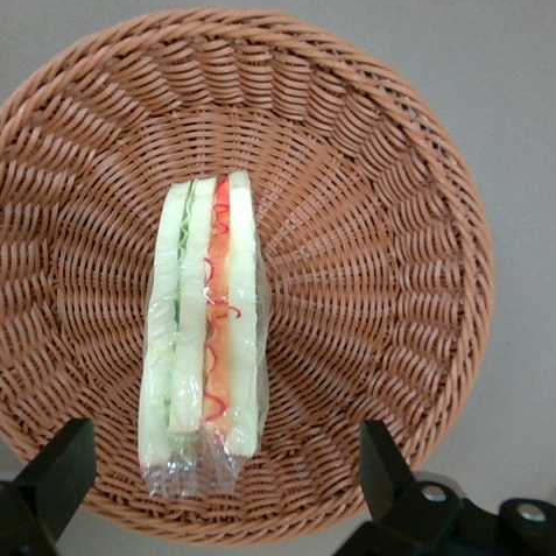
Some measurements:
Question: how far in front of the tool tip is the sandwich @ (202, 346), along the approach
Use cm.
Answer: 3.2cm.

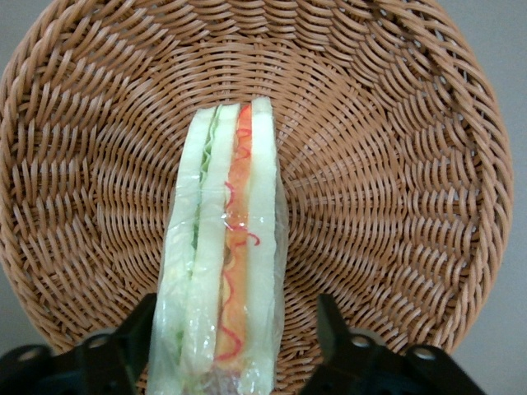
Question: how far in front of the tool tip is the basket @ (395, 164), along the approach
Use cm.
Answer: 5.5cm.

